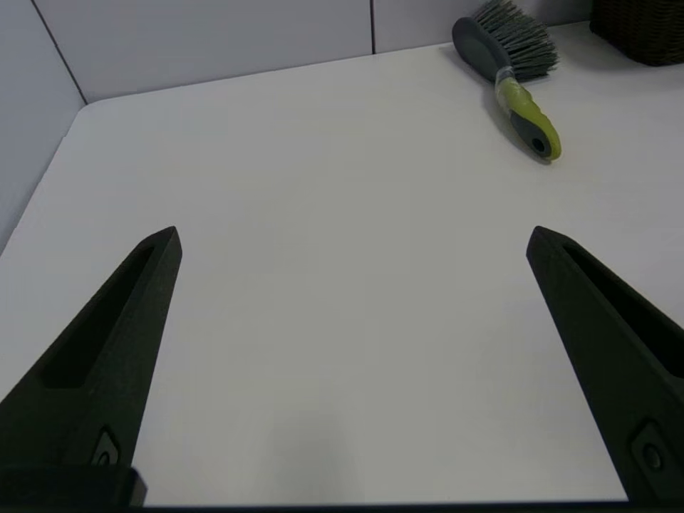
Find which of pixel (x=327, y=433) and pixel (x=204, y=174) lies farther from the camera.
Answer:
pixel (x=204, y=174)
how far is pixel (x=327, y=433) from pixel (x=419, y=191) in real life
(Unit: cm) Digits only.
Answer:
23.4
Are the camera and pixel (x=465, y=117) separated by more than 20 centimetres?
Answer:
yes
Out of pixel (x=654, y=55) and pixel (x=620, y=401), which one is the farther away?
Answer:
pixel (x=654, y=55)
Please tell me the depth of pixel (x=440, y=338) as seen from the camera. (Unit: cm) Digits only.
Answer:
30.7
